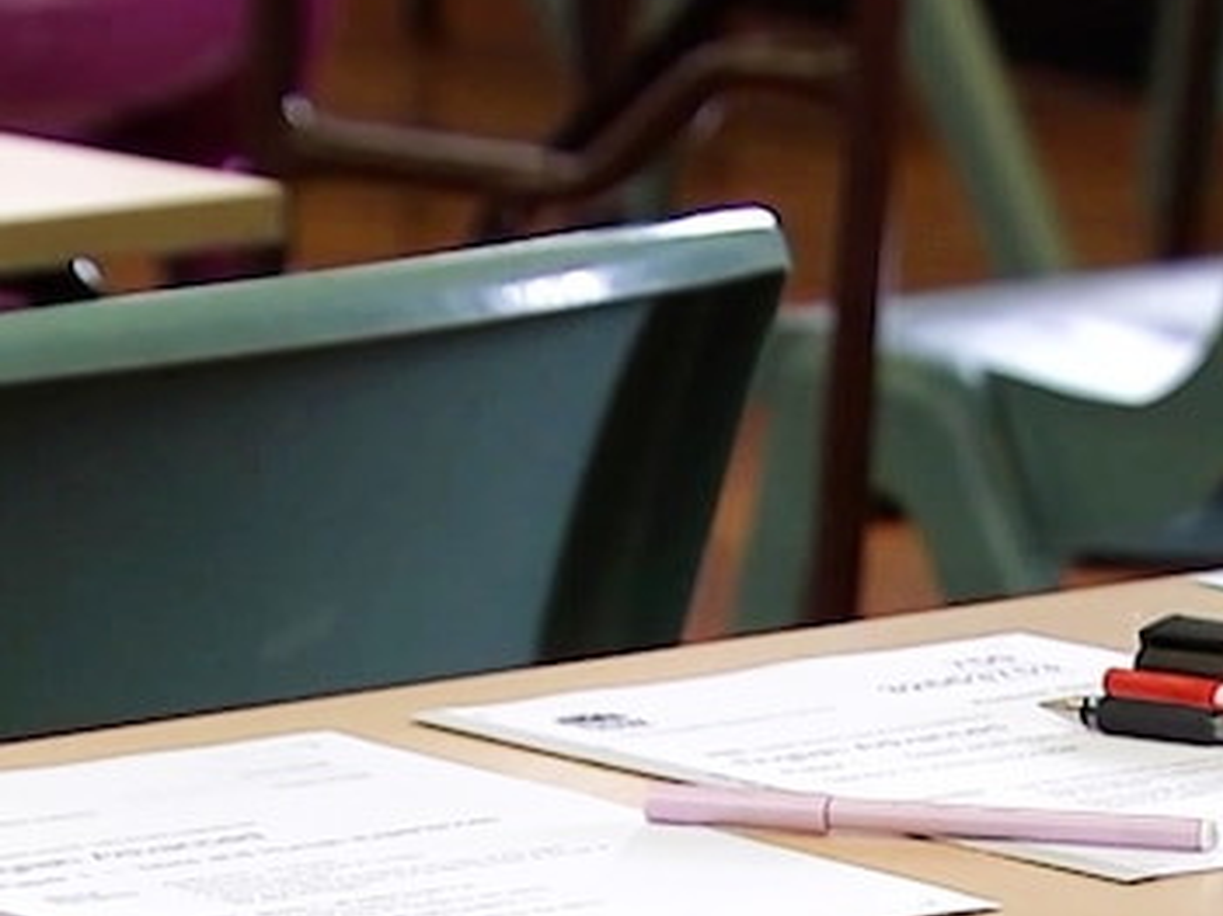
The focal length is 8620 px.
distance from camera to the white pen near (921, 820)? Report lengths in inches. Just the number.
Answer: 86.9
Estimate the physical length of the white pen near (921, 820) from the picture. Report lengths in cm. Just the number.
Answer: 14.5
